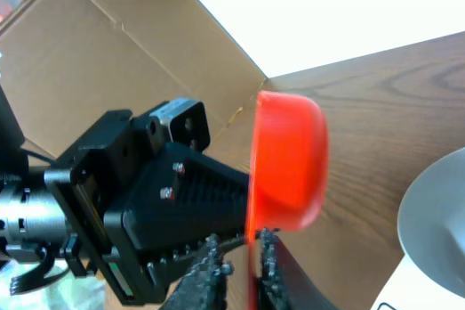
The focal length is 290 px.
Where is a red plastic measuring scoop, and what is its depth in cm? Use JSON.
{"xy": [290, 145], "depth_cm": 10.2}
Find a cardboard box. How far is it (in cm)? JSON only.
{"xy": [102, 54], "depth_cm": 80.0}
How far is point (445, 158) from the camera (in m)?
0.217
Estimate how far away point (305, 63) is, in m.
0.774
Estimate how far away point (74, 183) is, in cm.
11.9
